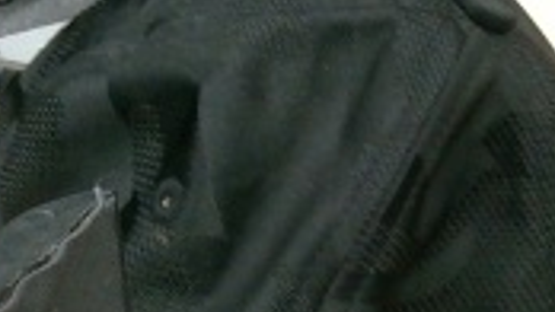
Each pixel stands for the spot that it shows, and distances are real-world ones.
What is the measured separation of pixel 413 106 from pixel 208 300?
0.175 ft

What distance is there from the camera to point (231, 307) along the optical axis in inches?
5.14

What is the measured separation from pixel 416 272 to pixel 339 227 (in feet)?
0.095

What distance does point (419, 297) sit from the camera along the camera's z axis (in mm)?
149

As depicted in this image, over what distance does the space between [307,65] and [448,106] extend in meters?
0.028

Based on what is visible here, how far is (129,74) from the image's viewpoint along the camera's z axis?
0.468 ft

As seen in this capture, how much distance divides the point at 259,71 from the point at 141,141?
1.12 inches

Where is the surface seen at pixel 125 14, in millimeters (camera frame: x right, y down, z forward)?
(-32, -31, 157)

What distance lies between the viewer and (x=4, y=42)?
332mm

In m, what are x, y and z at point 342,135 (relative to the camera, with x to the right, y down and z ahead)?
(0.013, -0.004, 0.133)

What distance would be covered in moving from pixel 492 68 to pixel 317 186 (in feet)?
0.144

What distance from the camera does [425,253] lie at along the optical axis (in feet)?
0.471

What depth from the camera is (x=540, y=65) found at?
14.8cm

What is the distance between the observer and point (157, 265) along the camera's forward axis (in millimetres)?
135

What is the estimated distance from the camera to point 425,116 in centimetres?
13.1

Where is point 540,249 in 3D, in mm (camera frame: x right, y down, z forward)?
(57, 20, 144)

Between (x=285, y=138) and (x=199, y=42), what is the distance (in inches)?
1.00

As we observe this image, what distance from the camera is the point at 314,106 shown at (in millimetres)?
135
